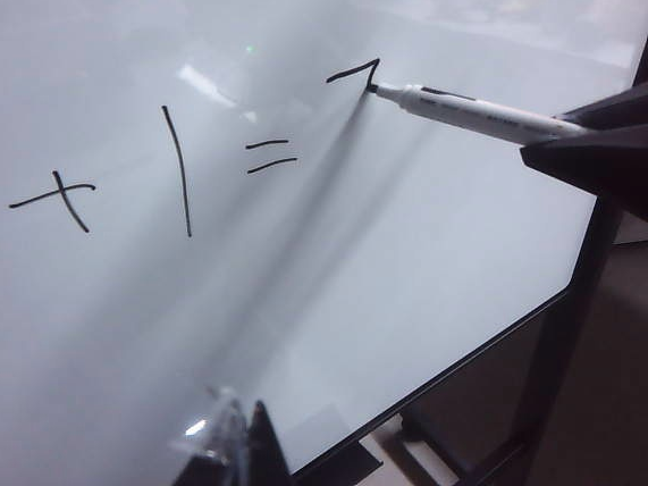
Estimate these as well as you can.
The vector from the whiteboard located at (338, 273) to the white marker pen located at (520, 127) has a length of 154 mm.
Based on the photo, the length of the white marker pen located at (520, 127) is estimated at 102 mm.
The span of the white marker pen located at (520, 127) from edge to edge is 14 mm.
